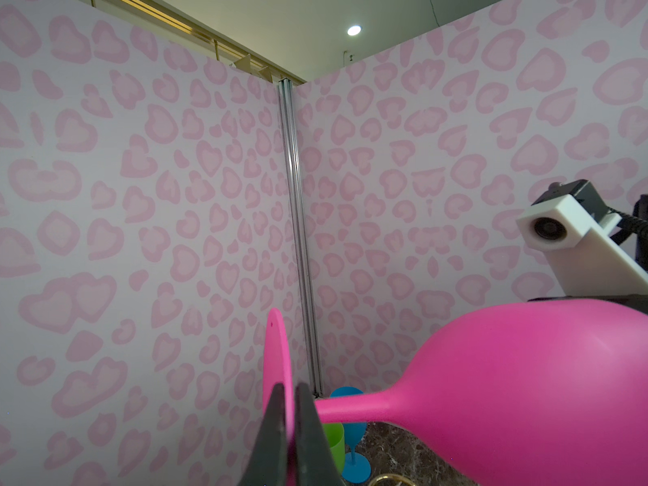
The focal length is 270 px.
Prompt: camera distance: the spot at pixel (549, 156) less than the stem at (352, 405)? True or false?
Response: false

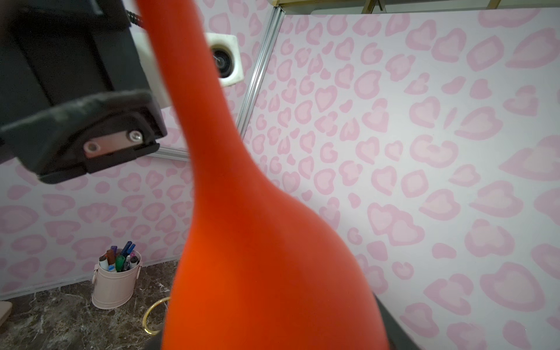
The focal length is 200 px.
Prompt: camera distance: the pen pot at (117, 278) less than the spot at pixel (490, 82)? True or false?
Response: false

